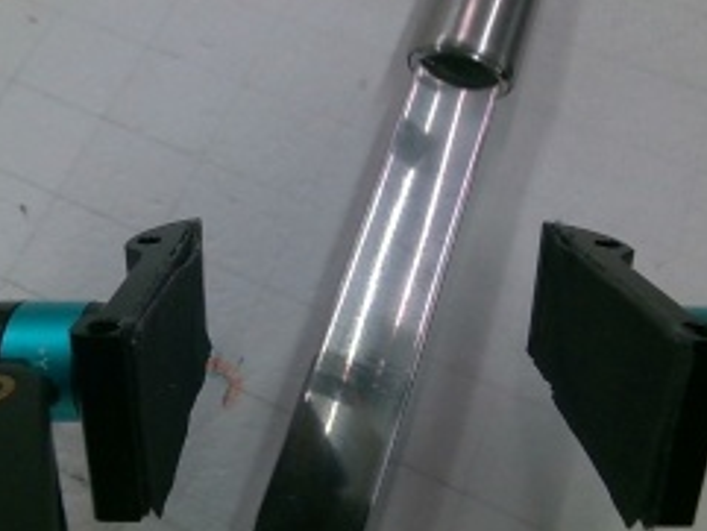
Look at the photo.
i need the depth for point (655,409)
A: 5.2 cm B: 7.3 cm C: 3.7 cm D: 10.4 cm
=> B
i need the depth for point (687,171)
A: 25.1 cm B: 4.1 cm C: 13.7 cm D: 7.5 cm
=> C
i need the depth for point (321,294)
A: 26.2 cm B: 2.8 cm C: 12.4 cm D: 5.9 cm
=> C
i need the depth for point (643,74)
A: 46.3 cm B: 14.4 cm C: 25.8 cm D: 83.0 cm
=> B
i need the depth for point (341,353)
A: 20.7 cm B: 7.0 cm C: 4.1 cm D: 12.0 cm
=> D
i need the depth for point (511,10)
A: 30.1 cm B: 6.5 cm C: 64.5 cm D: 14.0 cm
=> D
distance camera point (139,54)
A: 13.8 cm B: 19.6 cm
=> A
